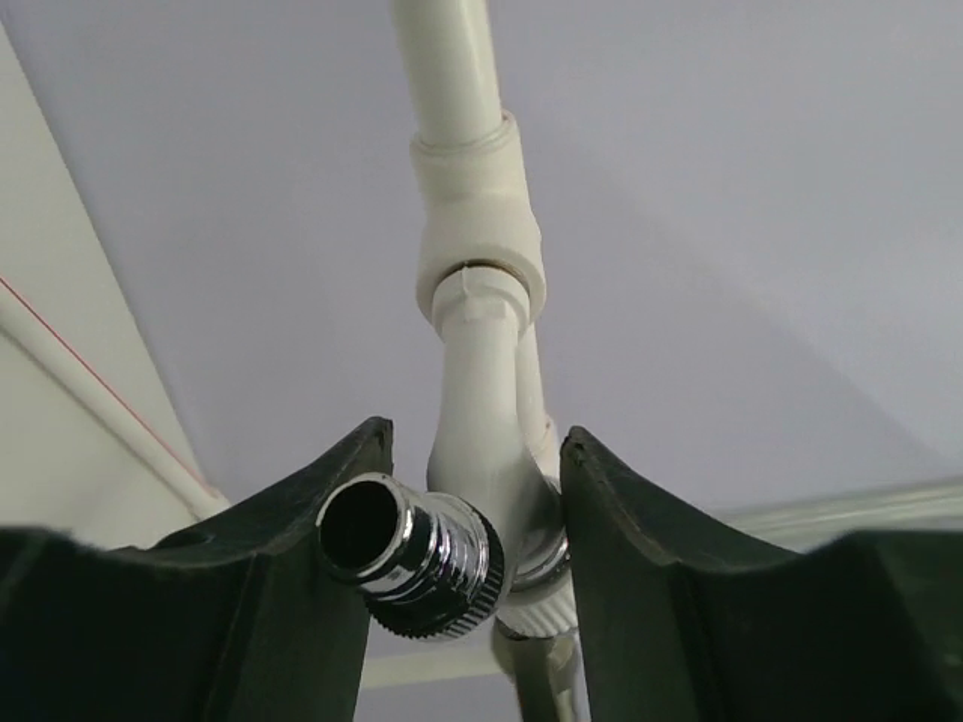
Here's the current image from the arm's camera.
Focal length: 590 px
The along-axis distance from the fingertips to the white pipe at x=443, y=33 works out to 8.0 cm.
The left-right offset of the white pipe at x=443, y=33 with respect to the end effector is 0.8 cm left.
